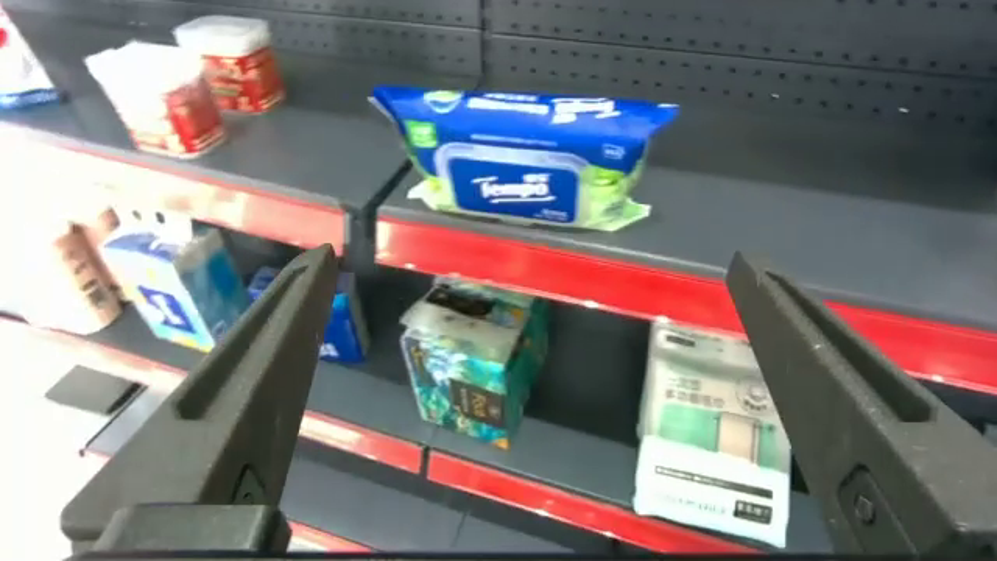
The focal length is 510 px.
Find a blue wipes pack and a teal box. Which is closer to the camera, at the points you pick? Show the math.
Blue wipes pack: at (524, 153), depth ~ 33.4 cm
Teal box: at (472, 359), depth ~ 54.2 cm
Compare the depths: 33.4 < 54.2
Closer to the camera: blue wipes pack
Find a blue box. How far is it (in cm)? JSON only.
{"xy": [178, 289], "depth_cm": 64.3}
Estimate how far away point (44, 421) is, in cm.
109.0
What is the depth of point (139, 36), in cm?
67.8
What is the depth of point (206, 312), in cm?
67.5
